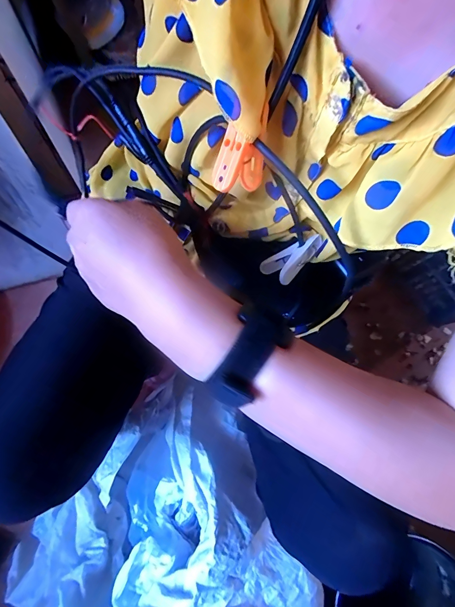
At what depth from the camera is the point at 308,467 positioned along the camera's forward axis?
1.097 ft

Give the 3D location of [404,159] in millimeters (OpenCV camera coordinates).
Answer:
(102, -83, 184)

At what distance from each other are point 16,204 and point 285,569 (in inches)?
32.06

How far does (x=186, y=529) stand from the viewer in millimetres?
508

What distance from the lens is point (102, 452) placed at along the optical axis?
38.4cm

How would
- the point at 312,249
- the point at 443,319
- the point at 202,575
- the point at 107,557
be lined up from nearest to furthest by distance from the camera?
the point at 312,249
the point at 202,575
the point at 107,557
the point at 443,319

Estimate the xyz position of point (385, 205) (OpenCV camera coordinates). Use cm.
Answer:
(9.6, -5.9, 19.3)

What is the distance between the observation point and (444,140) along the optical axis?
0.167 meters

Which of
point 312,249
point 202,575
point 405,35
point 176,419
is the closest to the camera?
point 405,35

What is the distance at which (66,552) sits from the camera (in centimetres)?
51.2

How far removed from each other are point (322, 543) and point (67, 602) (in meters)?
0.433

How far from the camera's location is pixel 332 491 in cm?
30.7

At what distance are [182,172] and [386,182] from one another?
0.175 metres

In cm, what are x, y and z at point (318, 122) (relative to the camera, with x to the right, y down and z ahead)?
(5.5, -11.0, 19.4)

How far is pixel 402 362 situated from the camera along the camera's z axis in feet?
2.504

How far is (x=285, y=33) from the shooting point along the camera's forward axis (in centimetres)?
16.3

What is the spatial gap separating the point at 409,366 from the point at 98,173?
2.500 ft

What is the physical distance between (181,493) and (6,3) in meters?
0.944

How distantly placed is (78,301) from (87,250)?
0.672 ft

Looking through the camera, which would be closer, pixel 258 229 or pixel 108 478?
pixel 258 229

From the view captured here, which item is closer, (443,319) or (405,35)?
(405,35)

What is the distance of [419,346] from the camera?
76.7 centimetres

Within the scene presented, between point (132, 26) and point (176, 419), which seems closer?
point (176, 419)
